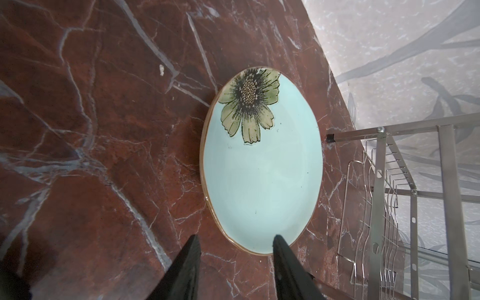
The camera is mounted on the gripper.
left or right: the dish rack at (x=379, y=248) position relative to gripper in the image?
a) left b) right
b
Relative to the photo, should the flower at (x=250, y=92) be pushed down or up so it arrives at the dish rack at (x=379, y=248)?
a) down b) up
a
To get the celadon plate at (x=262, y=163) to the dish rack at (x=379, y=248), which way does it have to go in the frame: down or up?
a) down b) up
a
